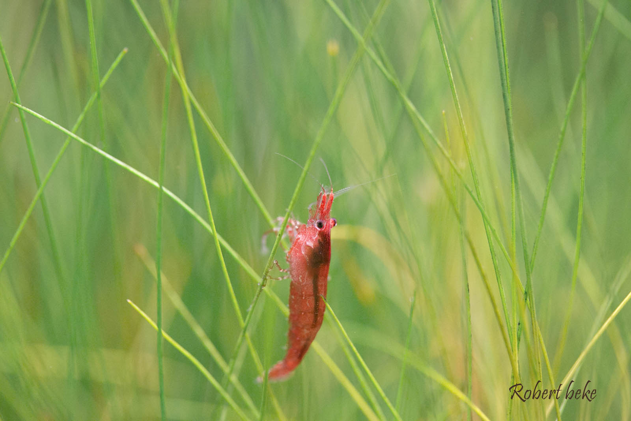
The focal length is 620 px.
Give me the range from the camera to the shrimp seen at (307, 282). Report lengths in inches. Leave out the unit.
2.9
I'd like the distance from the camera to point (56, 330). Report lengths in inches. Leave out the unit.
3.6
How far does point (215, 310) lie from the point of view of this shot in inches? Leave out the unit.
3.6
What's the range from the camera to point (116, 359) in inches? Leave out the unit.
3.6
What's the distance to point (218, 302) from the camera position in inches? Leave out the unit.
3.7
